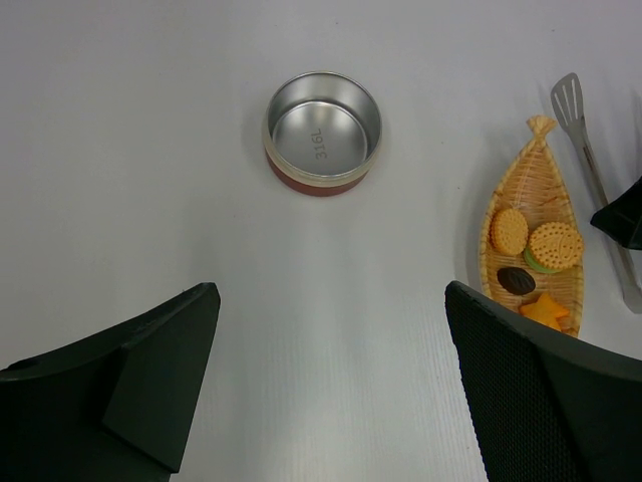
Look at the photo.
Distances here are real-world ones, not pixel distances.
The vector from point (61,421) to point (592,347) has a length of 10 cm.
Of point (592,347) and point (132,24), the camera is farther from point (132,24).
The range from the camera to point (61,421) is 7 cm.
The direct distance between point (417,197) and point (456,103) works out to 13 cm.
